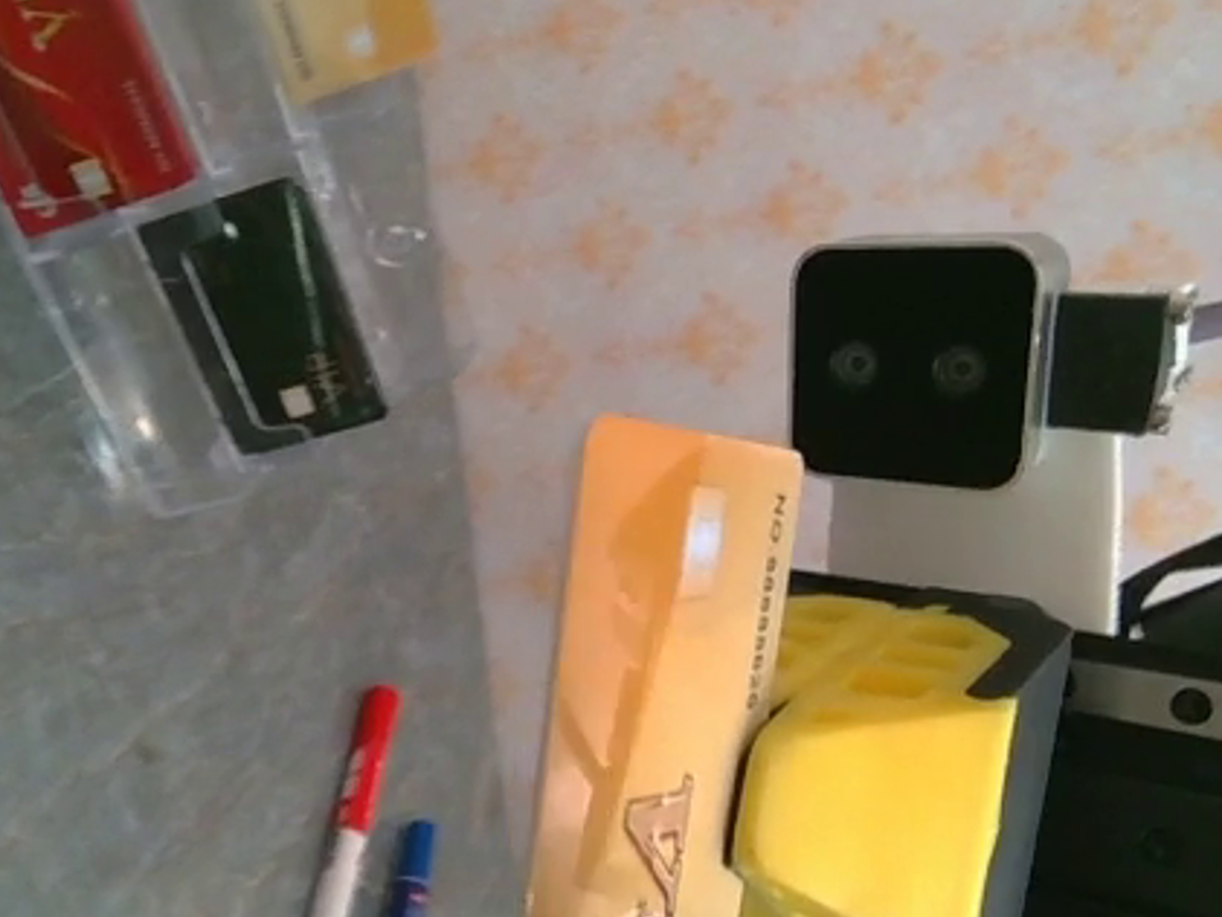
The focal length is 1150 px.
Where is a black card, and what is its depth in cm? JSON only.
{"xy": [268, 309], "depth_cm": 38.6}
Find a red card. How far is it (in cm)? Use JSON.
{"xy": [36, 33], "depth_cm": 32.2}
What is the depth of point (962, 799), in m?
0.137
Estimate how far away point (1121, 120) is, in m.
0.634
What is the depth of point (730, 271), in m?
0.711
